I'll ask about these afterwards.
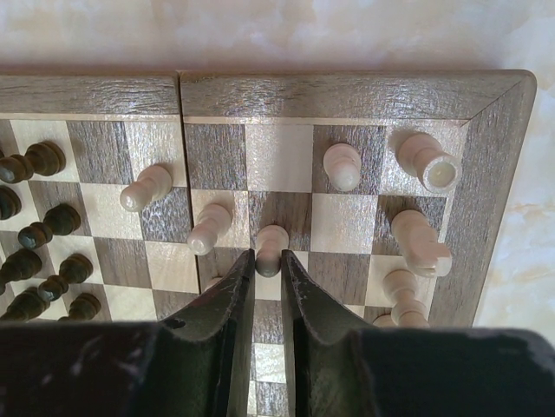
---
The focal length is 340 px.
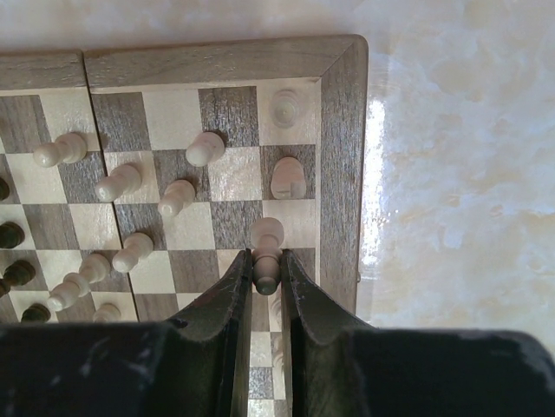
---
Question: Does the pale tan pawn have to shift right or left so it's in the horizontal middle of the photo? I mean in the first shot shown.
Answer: Right.

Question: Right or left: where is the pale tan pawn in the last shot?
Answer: Left.

